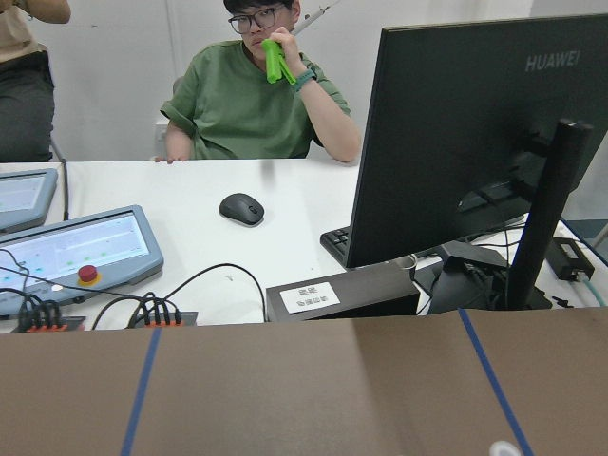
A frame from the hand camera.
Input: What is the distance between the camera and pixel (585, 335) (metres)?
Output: 0.533m
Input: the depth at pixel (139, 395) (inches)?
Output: 19.7in
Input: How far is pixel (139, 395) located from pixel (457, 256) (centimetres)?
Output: 51.3cm
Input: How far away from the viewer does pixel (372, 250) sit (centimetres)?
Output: 60.1cm
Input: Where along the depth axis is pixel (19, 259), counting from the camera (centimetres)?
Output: 82.2cm
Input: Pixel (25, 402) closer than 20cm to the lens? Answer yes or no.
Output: no
